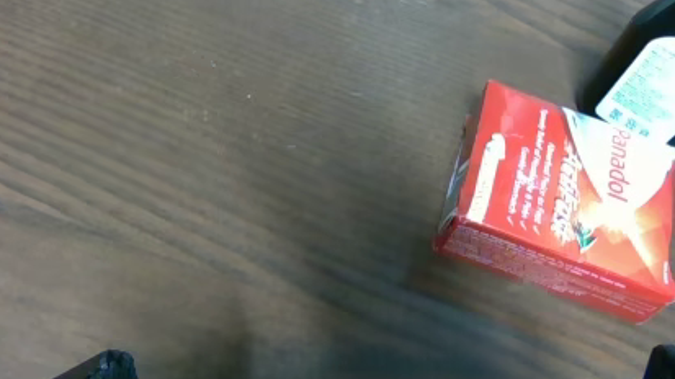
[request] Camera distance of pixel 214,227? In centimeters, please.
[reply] 20.6 centimeters
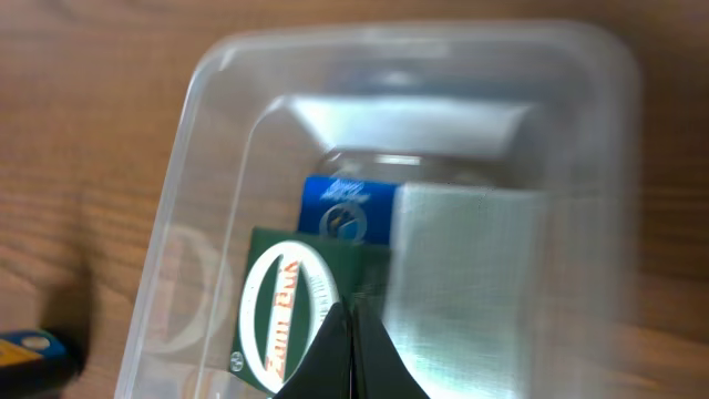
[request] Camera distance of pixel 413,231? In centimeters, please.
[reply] 13.6 centimeters
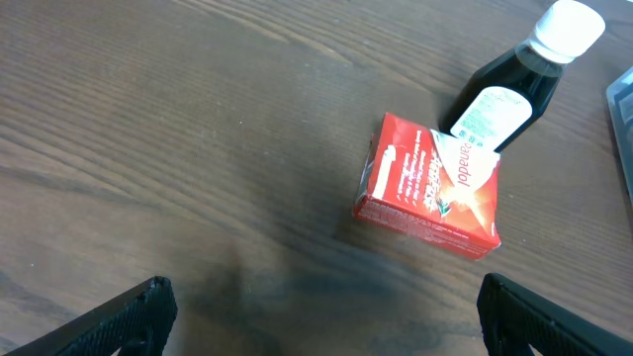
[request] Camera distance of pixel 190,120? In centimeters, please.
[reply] 22.8 centimeters
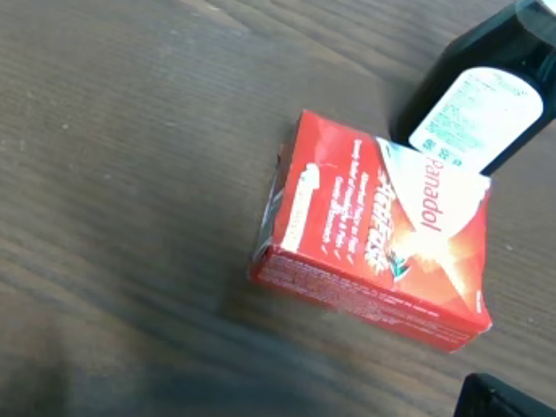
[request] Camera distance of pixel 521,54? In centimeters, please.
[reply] 21.5 centimeters
